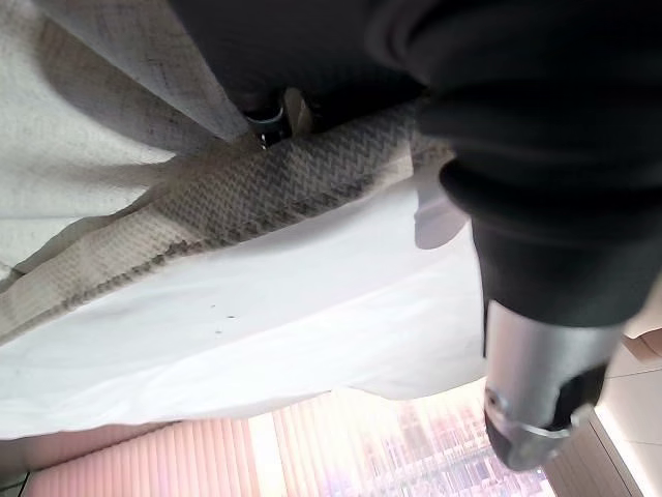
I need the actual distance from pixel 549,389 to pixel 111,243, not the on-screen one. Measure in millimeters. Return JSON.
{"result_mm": 144}
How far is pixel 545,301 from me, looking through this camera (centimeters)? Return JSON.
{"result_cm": 6.8}
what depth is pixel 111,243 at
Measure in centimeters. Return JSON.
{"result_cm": 11.7}
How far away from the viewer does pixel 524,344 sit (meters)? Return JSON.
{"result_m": 0.077}
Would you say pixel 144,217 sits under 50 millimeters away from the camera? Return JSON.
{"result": false}
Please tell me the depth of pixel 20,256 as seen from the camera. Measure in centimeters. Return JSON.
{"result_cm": 14.0}
